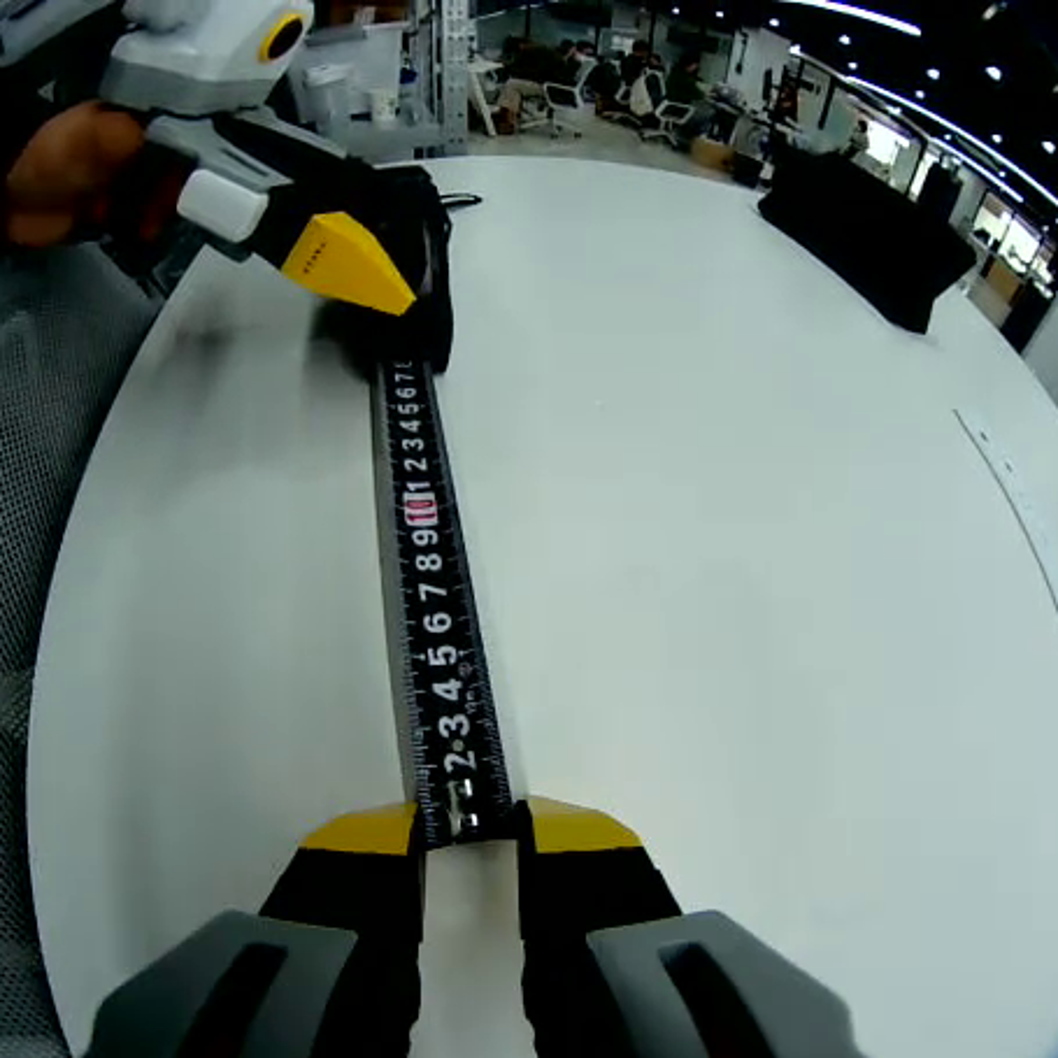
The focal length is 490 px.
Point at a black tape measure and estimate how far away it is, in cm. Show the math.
Position in the image: (440, 673)
Edges: (389, 609), (473, 594)
Size in the image = √((473 - 389)² + (609 - 594)²) = 85 px
True size ≈ 2.5 cm
Depth = focal length · true size / size in the image = 490 · 2.5 / 85 = 14.4 cm
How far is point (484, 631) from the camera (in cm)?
15.1
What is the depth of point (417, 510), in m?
0.157
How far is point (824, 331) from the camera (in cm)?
25.0
